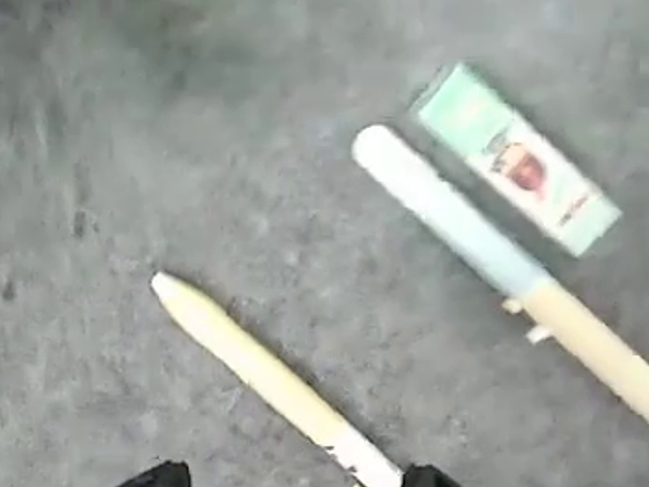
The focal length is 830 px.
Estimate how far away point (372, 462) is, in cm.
24.7
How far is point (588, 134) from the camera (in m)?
0.230
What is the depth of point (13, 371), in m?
0.240
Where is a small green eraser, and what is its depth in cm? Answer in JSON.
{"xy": [459, 110], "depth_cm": 22.7}
